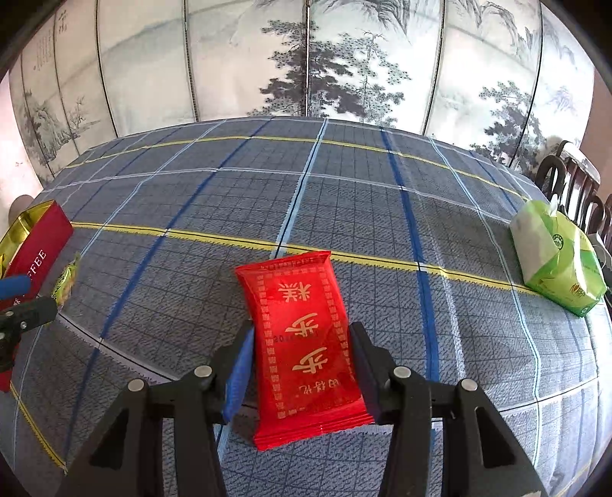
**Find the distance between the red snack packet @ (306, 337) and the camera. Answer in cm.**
The camera is 11.0 centimeters from the red snack packet @ (306, 337).

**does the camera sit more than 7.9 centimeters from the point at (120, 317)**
yes

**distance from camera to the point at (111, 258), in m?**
The depth is 0.159 meters.

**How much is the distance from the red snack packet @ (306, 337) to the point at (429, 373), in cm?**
Approximately 7.4 centimeters.

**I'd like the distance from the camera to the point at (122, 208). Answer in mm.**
The depth is 207 millimeters.

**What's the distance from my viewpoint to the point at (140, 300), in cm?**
It's 13.4 centimeters away.

